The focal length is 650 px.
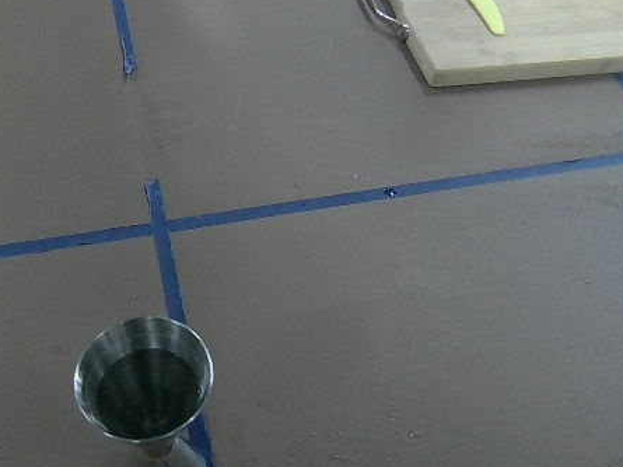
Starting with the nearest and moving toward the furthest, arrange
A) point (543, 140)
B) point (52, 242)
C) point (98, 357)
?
point (98, 357)
point (52, 242)
point (543, 140)

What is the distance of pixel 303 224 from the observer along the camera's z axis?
0.426 meters

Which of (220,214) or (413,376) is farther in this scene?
(220,214)

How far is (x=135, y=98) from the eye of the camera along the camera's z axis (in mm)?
482

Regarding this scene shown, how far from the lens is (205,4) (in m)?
0.565

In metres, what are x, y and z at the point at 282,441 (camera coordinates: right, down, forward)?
(-0.015, 0.108, 0.335)

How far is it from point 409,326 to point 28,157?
10.87 inches

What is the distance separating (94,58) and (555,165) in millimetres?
360

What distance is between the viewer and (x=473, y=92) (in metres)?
0.529

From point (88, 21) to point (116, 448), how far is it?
0.363 m

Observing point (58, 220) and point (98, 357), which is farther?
point (58, 220)

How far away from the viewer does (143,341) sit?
0.805 ft

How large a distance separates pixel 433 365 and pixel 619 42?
0.362m

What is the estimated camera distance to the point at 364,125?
19.36 inches

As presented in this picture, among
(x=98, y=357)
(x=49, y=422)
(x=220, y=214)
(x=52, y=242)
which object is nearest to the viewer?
(x=98, y=357)

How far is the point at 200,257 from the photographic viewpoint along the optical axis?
0.400 m

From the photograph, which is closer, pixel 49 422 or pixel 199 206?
pixel 49 422

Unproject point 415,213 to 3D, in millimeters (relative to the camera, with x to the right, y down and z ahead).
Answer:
(70, -14, 443)

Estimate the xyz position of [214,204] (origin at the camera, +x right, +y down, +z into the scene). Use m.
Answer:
(-0.064, -0.019, 0.428)

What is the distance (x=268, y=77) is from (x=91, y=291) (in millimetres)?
230

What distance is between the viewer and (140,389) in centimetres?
25.3

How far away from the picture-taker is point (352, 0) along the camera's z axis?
0.591m
